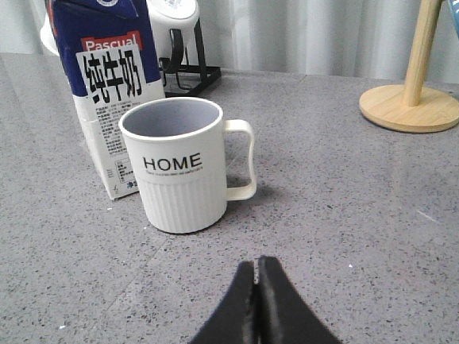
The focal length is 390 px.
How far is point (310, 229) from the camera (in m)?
0.34
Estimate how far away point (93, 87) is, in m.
0.33
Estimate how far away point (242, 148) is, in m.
0.47
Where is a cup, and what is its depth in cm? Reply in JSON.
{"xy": [177, 137], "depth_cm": 28.8}
